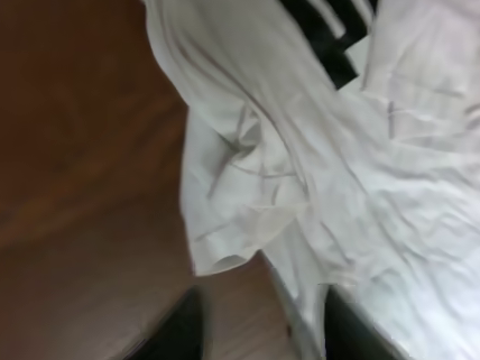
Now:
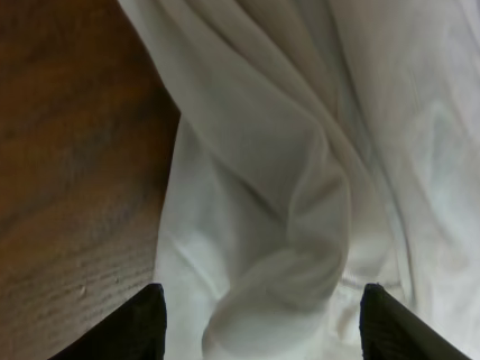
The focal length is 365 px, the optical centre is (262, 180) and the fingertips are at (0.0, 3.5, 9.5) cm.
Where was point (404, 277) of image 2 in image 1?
[298, 173]
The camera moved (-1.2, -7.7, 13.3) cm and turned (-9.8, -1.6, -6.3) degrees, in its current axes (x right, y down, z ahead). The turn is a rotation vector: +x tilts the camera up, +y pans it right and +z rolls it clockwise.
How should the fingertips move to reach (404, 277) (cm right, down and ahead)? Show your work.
Same point in image 1: (298, 173)
Lens distortion: small
With the camera's turn undone = (298, 173) rotated by (9.8, 1.6, 6.3) degrees = (313, 114)
Disparity in y = 114 - 277 = -163 px
Pixels from centre = 114 - 180 = -66 px
Depth = (focal length * move down - pixels from centre * move ahead) / disparity = (365 * (-7.7) - (-66) * 13.3) / (-163) = (-2810.5 - (-877.8)) / (-163) = -1932.7 / (-163) = 11.9 cm
Right of the camera = (x - centre x) * depth / focal length = (404 - 262) * 11.9 / 365 = 4.6 cm
Down from the camera = (y - centre y) * depth / focal length = (277 - 180) * 11.9 / 365 = 3.2 cm
Offset = (right, down, depth) - fingertips = (4.6, 3.2, 11.9) - (0.0, 3.5, 9.5) = (4.6, -0.3, 2.4) cm
Between the fingers? no
